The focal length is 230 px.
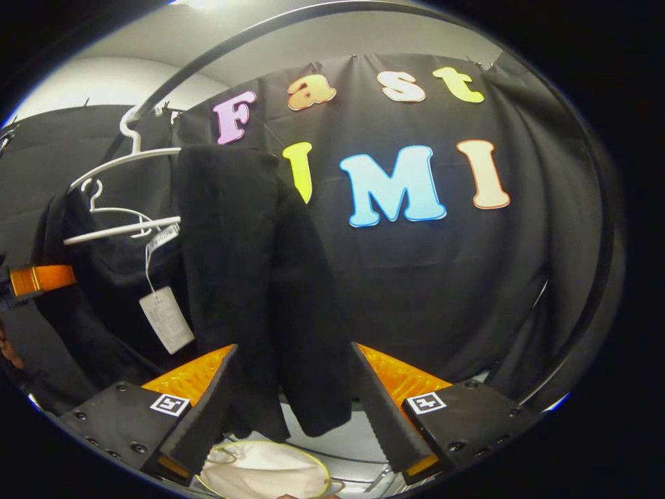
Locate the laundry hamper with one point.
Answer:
(265, 468)

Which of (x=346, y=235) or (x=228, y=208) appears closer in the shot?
(x=228, y=208)

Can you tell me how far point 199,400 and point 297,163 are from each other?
0.901 metres

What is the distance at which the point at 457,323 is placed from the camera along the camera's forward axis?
772 mm

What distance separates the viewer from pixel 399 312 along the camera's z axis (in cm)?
80.1

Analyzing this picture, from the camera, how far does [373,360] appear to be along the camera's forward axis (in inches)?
4.62

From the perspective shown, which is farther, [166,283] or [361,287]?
[361,287]

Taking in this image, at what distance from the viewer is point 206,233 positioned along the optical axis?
0.645 ft

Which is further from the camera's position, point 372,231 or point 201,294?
point 372,231

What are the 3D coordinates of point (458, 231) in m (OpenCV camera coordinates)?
(0.466, -0.074, 0.717)

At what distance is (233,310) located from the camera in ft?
0.661

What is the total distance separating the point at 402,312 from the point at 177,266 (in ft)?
2.570

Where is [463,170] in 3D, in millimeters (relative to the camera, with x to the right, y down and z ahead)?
(509, -330, 679)

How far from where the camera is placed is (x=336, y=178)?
796 millimetres

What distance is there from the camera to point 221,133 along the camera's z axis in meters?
0.888

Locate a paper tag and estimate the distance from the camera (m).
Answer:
(166, 320), 0.201 m

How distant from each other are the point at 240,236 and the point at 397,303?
726mm

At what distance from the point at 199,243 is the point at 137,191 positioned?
122.4 centimetres

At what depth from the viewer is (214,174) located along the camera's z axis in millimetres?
195
